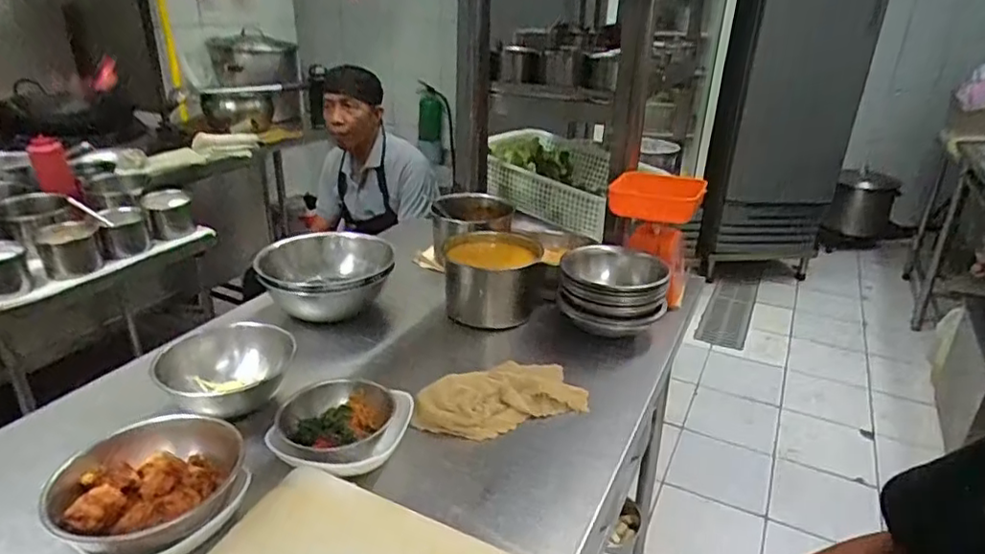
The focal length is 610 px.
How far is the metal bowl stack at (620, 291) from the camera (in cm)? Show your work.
Edges: (557, 289), (668, 289)
Actual span ~ 18.4 cm
Apparent span = 668 - 557 = 111 px
Distance from the camera = focal length * actual span / apparent span = 610 * 18.4 / 111 = 101.1 cm
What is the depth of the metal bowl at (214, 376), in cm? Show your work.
Edges: (156, 383), (294, 337)
Actual span ~ 19.3 cm
Apparent span = sqrt((294 - 156)**2 + (383 - 337)**2) = 145 px
Distance from the camera = focal length * actual span / apparent span = 610 * 19.3 / 145 = 81.2 cm
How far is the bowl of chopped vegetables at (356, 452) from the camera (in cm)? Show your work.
Edges: (267, 429), (407, 429)
Actual span ~ 16.6 cm
Apparent span = 407 - 267 = 140 px
Distance from the camera = focal length * actual span / apparent span = 610 * 16.6 / 140 = 72.3 cm
